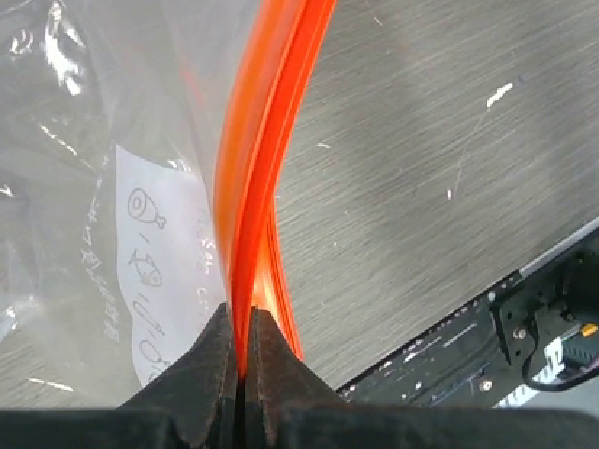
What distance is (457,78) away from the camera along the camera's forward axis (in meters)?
0.452

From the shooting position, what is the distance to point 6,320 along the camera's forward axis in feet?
1.002

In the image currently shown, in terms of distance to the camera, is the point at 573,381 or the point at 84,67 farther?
the point at 573,381

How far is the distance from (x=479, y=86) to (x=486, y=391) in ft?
0.869

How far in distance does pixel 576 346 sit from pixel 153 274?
439mm

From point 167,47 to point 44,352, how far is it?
0.190 meters

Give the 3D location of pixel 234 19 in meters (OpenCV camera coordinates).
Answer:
(-0.037, -0.113, 0.317)

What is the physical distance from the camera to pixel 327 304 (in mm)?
418

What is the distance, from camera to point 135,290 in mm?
336

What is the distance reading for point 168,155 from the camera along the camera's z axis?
32.3 centimetres

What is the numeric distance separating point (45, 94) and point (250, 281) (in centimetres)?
22.9

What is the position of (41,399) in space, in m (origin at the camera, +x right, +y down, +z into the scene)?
(-0.153, 0.104, 0.321)

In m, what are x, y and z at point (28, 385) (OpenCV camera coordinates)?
(-0.159, 0.095, 0.316)

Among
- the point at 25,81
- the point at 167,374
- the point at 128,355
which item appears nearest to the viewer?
the point at 167,374

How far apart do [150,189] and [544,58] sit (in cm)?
35.8

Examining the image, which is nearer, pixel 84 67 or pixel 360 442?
pixel 360 442

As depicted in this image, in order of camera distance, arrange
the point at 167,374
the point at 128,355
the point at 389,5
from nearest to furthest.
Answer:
the point at 167,374 < the point at 128,355 < the point at 389,5

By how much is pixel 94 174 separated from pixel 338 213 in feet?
0.572

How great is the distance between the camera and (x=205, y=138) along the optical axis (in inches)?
12.59

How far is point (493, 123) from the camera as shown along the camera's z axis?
1.571 ft

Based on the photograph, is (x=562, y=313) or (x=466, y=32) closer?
(x=466, y=32)

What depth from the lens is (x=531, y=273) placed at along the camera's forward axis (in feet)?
1.734

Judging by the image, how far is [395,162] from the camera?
432 mm
